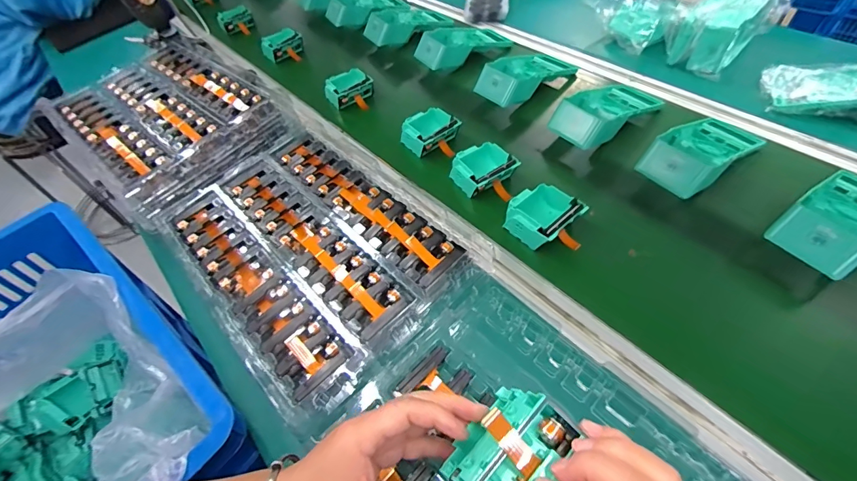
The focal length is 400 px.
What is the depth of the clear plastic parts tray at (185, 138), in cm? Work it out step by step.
Endpoints: (89, 166), (255, 74)
Physical span ≈ 30.2 cm
Span in the image = √((255 - 89)² + (166 - 74)²) = 190 px
Distance = focal length · physical span / span in the image = 400 · 30.2 / 190 = 63.6 cm
